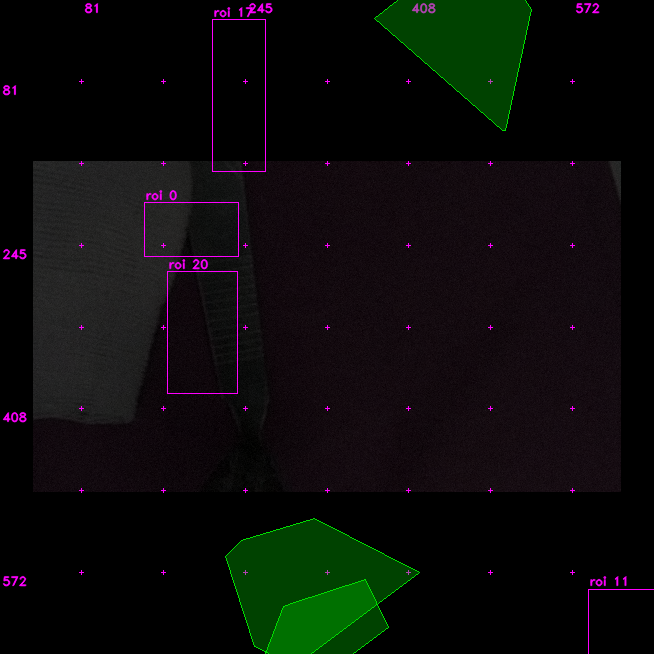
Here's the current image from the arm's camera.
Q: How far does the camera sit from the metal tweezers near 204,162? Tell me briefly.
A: The depth is 4.3 inches.
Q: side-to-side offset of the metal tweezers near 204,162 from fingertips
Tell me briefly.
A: Roughly 0.2 inches left for the metal tweezers near 204,162.
